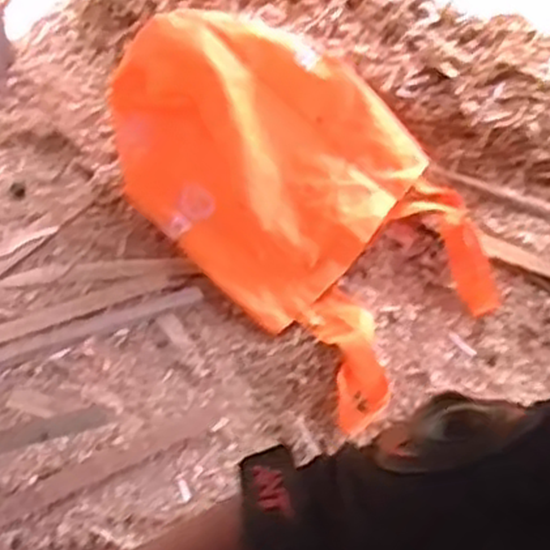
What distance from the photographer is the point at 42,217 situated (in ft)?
3.331

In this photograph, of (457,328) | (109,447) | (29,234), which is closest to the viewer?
(109,447)

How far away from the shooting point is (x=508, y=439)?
27.5 cm

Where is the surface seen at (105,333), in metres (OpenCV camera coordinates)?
(-0.185, 0.066, 0.921)

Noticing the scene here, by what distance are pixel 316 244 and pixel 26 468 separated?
383mm

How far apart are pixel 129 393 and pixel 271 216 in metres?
0.245

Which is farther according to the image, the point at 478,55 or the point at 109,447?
the point at 478,55

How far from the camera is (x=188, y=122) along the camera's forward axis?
0.916 metres

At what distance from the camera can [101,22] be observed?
43.02 inches

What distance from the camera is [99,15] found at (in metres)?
1.095

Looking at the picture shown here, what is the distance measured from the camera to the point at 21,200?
103.3 centimetres

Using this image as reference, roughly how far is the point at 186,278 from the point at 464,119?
38.2 cm

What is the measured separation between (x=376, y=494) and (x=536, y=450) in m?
0.058

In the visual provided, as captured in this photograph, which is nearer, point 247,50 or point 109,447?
point 109,447

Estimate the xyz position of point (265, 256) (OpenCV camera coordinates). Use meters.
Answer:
(-0.009, -0.020, 0.924)

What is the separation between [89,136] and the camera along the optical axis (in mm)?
1058

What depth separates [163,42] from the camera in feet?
2.942

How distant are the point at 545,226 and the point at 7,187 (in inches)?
25.53

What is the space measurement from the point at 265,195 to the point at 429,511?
661 millimetres

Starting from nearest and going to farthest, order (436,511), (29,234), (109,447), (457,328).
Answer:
(436,511)
(109,447)
(457,328)
(29,234)

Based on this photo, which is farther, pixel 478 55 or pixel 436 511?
pixel 478 55

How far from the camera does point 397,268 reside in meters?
0.965

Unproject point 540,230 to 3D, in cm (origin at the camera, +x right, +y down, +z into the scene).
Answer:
(31.3, -5.3, 95.3)
